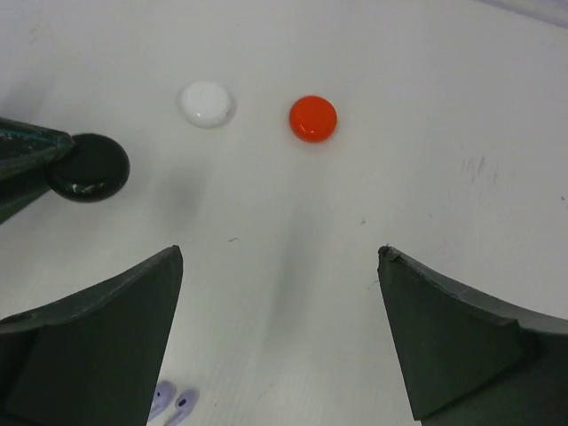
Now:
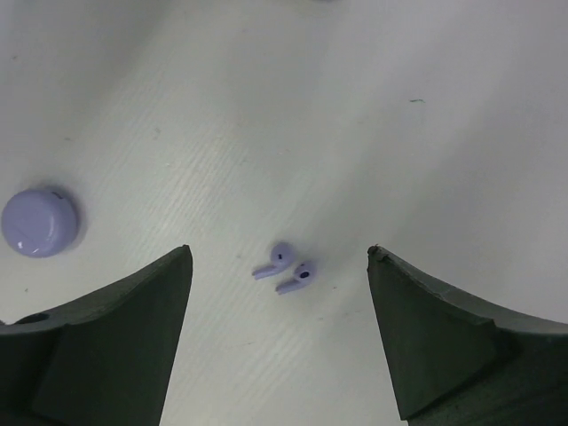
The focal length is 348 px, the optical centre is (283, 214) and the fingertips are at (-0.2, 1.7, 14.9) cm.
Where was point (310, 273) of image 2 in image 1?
[187, 400]
